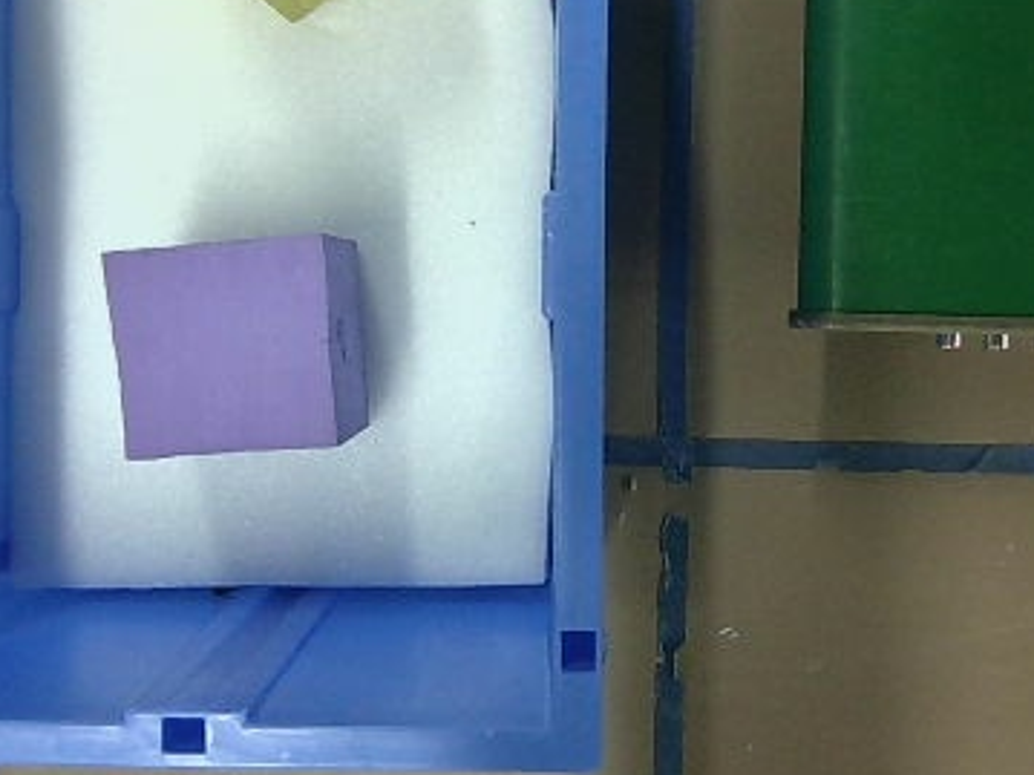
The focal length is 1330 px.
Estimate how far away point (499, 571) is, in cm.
42.0
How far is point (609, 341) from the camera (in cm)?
44.9
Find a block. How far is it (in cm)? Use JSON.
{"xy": [237, 335], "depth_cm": 36.2}
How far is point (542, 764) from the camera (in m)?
0.316
